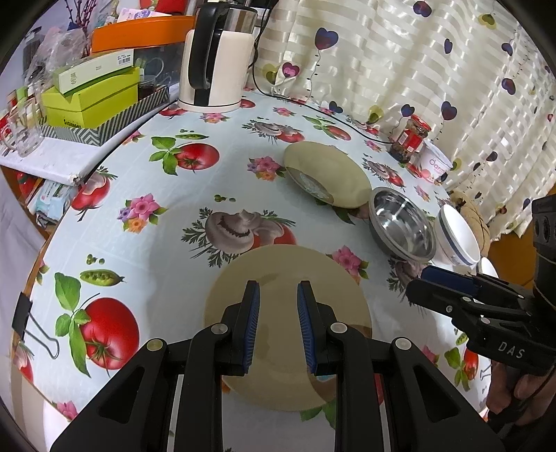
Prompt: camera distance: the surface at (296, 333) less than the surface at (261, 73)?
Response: Yes.

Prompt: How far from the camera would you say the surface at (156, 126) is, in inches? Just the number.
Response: 11.9

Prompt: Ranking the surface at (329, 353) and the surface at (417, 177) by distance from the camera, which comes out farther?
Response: surface at (417, 177)

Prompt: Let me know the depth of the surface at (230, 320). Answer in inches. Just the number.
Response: 3.5

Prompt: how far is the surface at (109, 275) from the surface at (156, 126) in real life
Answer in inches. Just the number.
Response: 10.9

